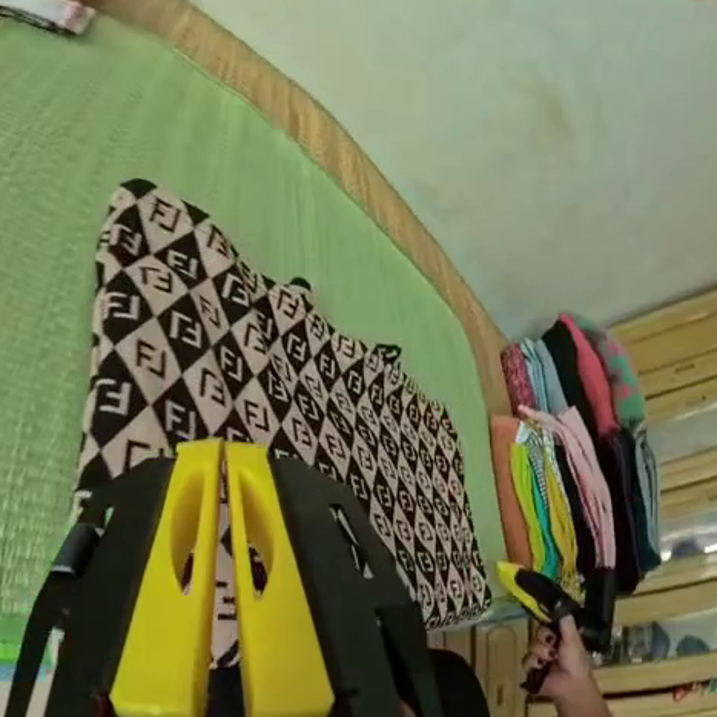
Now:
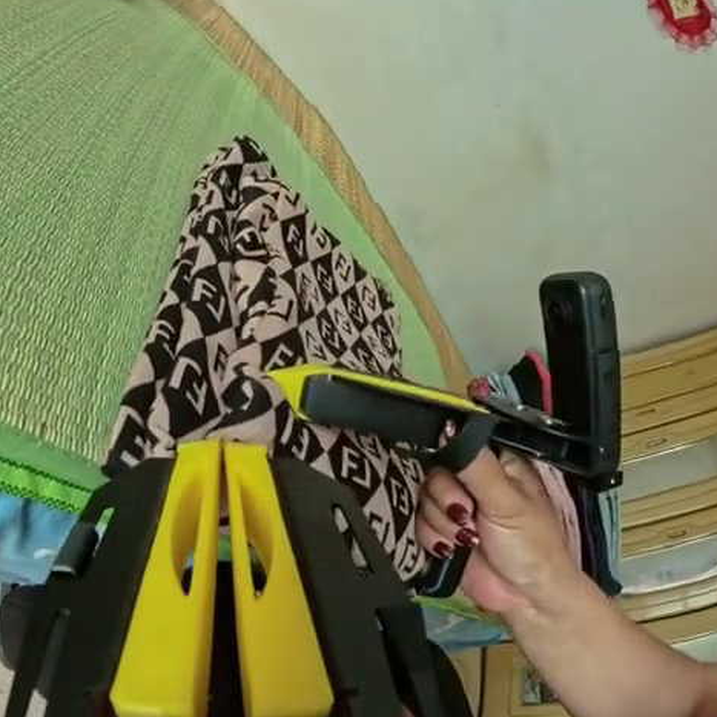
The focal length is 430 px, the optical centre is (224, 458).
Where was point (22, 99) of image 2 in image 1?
out of view
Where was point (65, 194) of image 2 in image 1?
[43, 348]
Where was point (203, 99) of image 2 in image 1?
[181, 139]
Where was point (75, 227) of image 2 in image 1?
[60, 386]
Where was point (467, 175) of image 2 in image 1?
[481, 144]
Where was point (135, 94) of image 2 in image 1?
[103, 171]
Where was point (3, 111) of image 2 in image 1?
out of view
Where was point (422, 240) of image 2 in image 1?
[442, 213]
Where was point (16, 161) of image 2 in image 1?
out of view
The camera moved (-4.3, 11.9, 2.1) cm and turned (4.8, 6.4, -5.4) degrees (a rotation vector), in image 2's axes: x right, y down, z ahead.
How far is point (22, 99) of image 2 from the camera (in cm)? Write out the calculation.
Match in image 1: out of view, so can't triangulate
Depth by eye ≈ 24.1 cm
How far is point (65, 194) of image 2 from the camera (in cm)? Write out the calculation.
Match in image 1: (43, 348)
Lens distortion: too large to triangulate
Depth by eye ≈ 26.1 cm
